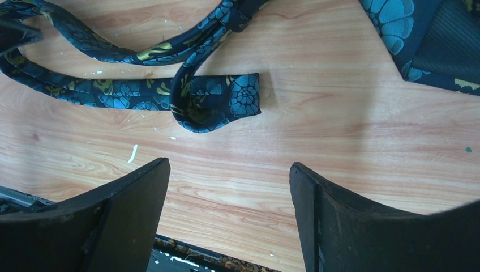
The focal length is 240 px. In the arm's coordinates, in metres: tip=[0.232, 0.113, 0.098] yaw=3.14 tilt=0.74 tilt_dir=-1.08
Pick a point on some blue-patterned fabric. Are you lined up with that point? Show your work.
Blue-patterned fabric: pixel (209, 101)
Going straight down, the gripper lands at: (267, 133)
Error right in the image ≈ -0.056 m
Error up in the image ≈ 0.028 m
Image right, in the arm's axes = (cos(yaw), sin(yaw)) = (cos(3.14), sin(3.14)) = (-1.000, 0.002)
Image up, in the arm's axes = (-sin(yaw), cos(yaw)) = (-0.002, -1.000)
Move = error right * image right + error up * image up = -0.056 * (-1.000, 0.002) + 0.028 * (-0.002, -1.000) = (0.056, -0.028) m
Goal = tip + move = (0.232, 0.113) + (0.056, -0.028) = (0.288, 0.085) m
Length of the move = sqrt(0.056^2 + (-0.028)^2) = 0.063 m
Lined up (within 0.02 m)? 0.063 >= 0.02, so no
